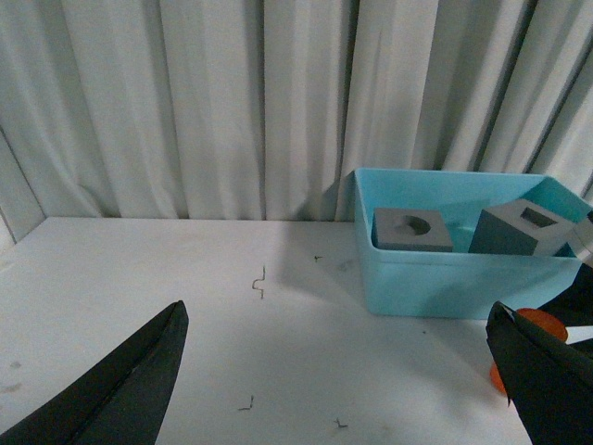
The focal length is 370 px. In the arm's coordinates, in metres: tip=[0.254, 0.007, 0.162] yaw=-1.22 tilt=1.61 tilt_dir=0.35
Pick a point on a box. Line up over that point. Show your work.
Box: at (458, 283)
Where the gripper would land: below the image
Offset right in the image ≈ 0.184 m
Offset up in the image ≈ 0.263 m
Image right, in the arm's axes = (cos(yaw), sin(yaw)) = (cos(-1.22), sin(-1.22)) = (0.344, -0.939)
Image up, in the arm's axes = (-sin(yaw), cos(yaw)) = (0.939, 0.344)
Move = offset right · image right + offset up · image up = 0.184 · (0.344, -0.939) + 0.263 · (0.939, 0.344) = (0.310, -0.082) m
Target = tip + move = (0.254, 0.007) + (0.310, -0.082) = (0.564, -0.075) m
Length of the move = √(0.310² + (-0.082)²) = 0.321 m
Lined up before the move (within 0.02 m)? 0.321 ≥ 0.02, so no
